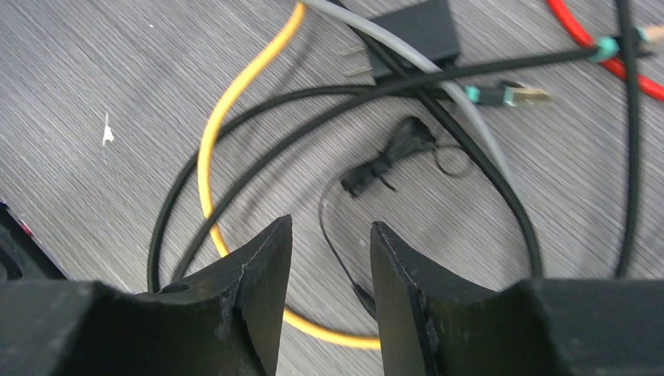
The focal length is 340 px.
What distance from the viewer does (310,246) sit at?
219 millimetres

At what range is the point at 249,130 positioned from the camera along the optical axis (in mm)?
225

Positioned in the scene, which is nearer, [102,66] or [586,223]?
[586,223]

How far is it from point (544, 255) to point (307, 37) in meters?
0.197

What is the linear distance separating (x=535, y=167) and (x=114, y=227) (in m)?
0.283

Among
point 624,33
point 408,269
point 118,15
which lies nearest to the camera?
point 408,269

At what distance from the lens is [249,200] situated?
8.87 inches

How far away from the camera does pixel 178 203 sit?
234 mm

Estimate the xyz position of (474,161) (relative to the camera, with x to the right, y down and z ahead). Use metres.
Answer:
(0.079, -0.015, 0.190)

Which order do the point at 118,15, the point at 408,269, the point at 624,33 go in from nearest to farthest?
1. the point at 408,269
2. the point at 624,33
3. the point at 118,15

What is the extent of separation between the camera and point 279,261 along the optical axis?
0.121 meters

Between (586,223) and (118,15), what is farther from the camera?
(118,15)

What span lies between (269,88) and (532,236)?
7.21 inches

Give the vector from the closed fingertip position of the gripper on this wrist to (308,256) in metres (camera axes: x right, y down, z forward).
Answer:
(-0.013, 0.027, 0.069)

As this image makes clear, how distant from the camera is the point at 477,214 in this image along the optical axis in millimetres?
201

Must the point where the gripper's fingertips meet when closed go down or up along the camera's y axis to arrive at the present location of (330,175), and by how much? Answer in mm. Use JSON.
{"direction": "up", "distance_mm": 25}

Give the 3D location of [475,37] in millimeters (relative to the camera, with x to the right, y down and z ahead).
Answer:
(85, -91, 201)

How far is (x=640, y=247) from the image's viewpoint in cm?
18.8

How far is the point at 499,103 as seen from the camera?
0.182m

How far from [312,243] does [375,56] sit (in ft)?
0.388

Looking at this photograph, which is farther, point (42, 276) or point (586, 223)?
point (42, 276)

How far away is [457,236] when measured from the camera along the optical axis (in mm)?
203

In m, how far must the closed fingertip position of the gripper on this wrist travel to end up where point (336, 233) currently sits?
0.067

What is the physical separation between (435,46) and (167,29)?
18.2 cm

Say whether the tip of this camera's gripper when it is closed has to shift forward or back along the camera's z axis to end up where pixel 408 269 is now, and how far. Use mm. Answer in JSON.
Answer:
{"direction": "back", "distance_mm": 60}

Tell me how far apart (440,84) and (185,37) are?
17.4cm

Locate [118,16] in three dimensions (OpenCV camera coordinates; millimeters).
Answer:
(-154, -124, 240)
